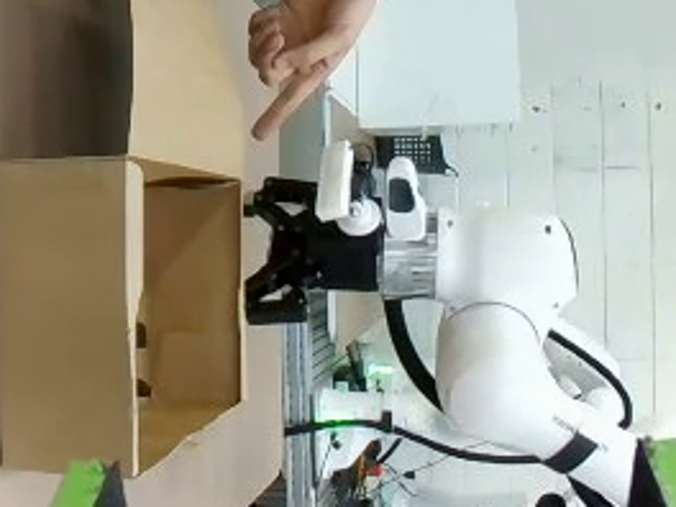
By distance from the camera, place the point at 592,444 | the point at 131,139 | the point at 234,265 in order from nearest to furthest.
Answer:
1. the point at 131,139
2. the point at 234,265
3. the point at 592,444

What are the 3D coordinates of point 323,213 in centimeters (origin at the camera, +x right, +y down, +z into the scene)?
(-1.2, -3.3, 78.0)

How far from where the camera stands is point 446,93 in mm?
2310

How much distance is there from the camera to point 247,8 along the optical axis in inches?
40.82

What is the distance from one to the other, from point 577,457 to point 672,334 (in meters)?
2.74

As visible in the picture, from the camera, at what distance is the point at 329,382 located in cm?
215.9

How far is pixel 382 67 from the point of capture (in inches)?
91.85

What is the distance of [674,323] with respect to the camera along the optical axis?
3343 millimetres

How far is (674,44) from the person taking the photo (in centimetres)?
327.0

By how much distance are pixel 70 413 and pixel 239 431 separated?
0.50 metres

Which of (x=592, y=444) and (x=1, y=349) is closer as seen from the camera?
(x=1, y=349)

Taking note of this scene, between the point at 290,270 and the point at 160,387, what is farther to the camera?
the point at 290,270

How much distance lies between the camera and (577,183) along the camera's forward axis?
3.35 meters

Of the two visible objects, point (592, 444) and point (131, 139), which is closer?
point (131, 139)

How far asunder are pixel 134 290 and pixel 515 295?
15.81 inches

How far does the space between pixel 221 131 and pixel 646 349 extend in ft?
9.86

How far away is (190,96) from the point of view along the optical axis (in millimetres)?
593

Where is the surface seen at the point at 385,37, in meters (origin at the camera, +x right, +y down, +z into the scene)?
(0.123, -0.550, 2.322)

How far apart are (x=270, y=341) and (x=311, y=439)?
0.94 metres

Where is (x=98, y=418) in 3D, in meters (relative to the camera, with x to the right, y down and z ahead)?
(-0.134, 0.094, 0.506)

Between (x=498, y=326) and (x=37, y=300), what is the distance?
0.42 meters

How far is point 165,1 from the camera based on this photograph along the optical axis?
555mm

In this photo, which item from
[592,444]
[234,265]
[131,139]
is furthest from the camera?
[592,444]
